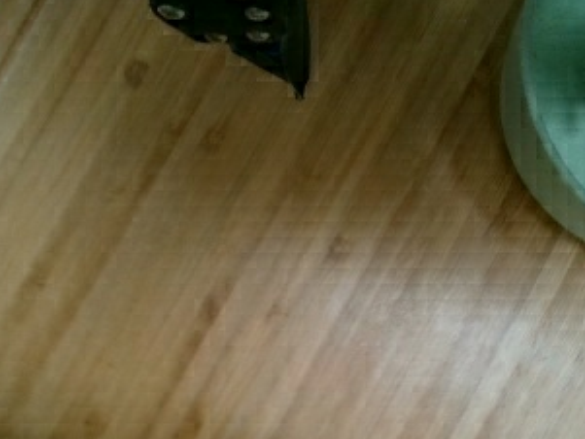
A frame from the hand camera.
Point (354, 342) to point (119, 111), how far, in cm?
About 11.7 cm apart.

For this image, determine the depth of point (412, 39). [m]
Roughly 0.210 m.

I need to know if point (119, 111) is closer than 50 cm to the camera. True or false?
True

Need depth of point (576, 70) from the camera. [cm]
Somewhere near 19.4 cm.

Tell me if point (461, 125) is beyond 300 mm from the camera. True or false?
False

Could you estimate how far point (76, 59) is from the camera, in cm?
22.5 cm, roughly.

